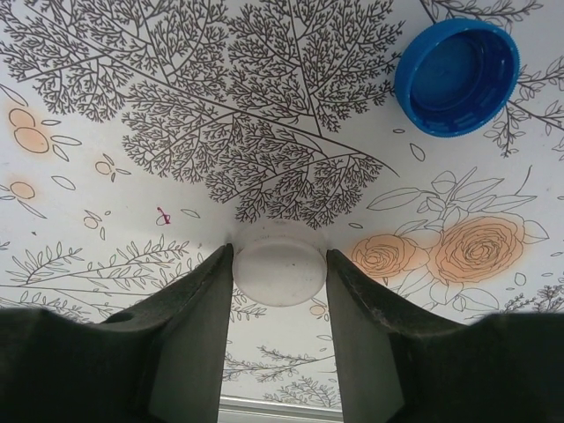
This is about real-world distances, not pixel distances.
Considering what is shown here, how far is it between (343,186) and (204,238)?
62 mm

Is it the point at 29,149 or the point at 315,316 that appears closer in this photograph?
the point at 29,149

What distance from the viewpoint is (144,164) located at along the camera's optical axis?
0.126 meters

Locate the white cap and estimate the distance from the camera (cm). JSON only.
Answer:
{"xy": [279, 274], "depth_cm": 14.4}

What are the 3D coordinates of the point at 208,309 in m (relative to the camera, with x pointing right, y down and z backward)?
(-0.021, 0.028, -0.097)

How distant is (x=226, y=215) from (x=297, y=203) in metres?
0.029

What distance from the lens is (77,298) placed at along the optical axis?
169mm

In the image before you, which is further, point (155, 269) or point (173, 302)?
point (155, 269)

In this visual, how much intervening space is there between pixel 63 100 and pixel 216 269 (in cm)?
7.4

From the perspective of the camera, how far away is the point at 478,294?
16.5 cm

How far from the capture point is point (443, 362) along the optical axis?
48 mm

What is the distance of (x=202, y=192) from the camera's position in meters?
0.132

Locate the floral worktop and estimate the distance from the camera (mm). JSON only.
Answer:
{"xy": [133, 132], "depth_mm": 118}

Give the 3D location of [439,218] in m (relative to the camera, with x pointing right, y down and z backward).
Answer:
(0.062, 0.003, -0.139)

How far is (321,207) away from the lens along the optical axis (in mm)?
136

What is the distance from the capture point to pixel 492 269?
0.155m

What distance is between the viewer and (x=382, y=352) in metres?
0.065

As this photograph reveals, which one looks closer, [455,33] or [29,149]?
[455,33]

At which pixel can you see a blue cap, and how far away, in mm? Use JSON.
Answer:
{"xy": [457, 77], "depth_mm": 105}

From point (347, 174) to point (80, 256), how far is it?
121mm
